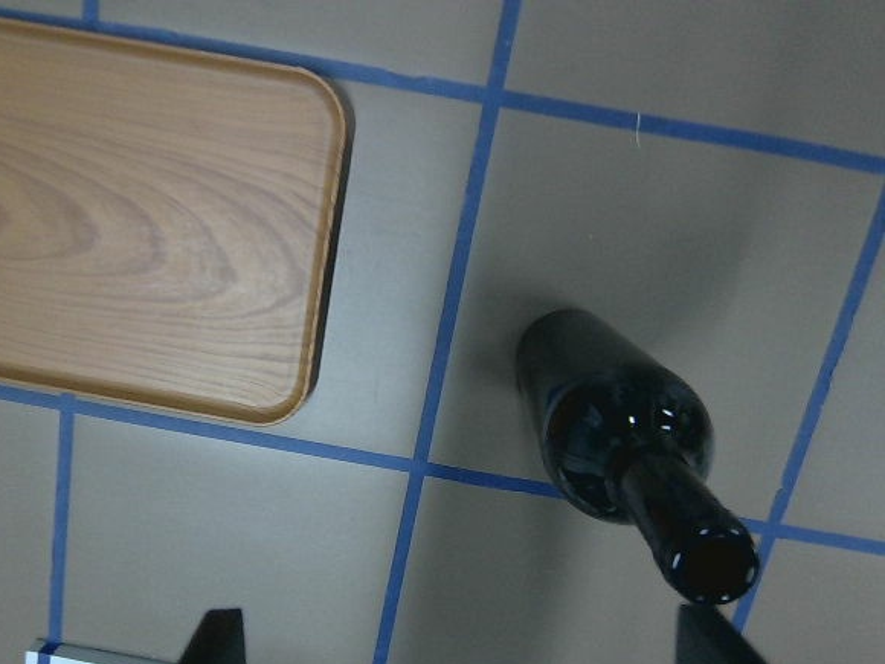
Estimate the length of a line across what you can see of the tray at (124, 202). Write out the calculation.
Actual span ≈ 22.6 cm
Opposite edges: (78, 393), (136, 42)
Span in the image = sqrt((136 - 78)^2 + (393 - 42)^2) = 356 px
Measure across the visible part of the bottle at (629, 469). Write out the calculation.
Actual span ≈ 6.8 cm
Opposite edges: (592, 514), (694, 391)
Span in the image = sqrt((694 - 592)^2 + (514 - 391)^2) = 160 px
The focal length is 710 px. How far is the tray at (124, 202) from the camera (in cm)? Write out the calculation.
Depth = focal length * actual span / span in the image = 710 * 22.6 / 356 = 45.1 cm
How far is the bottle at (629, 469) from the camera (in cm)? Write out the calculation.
Depth = focal length * actual span / span in the image = 710 * 6.8 / 160 = 30.2 cm
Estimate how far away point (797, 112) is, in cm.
40.9
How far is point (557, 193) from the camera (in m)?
0.43
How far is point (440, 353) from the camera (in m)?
0.46
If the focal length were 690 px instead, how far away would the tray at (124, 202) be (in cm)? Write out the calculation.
Depth = focal length * actual span / span in the image = 690 * 22.6 / 356 = 43.8 cm
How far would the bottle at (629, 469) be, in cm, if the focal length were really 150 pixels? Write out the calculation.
Depth = focal length * actual span / span in the image = 150 * 6.8 / 160 = 6.4 cm
